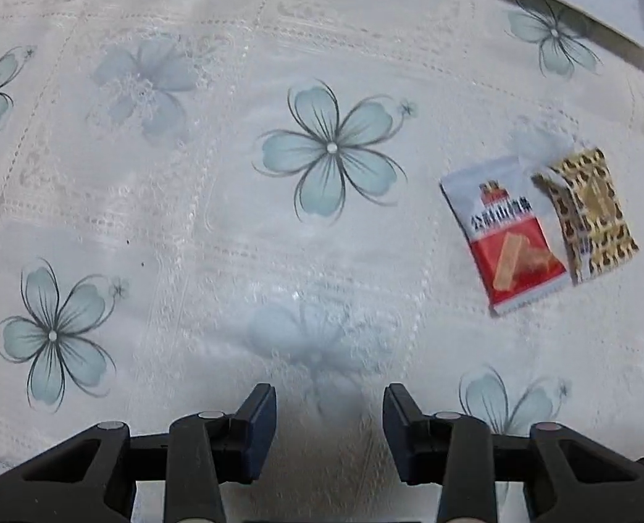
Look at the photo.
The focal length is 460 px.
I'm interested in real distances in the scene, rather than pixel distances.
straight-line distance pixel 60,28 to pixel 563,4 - 13.8 in
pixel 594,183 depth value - 8.9 in
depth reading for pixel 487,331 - 9.1 in
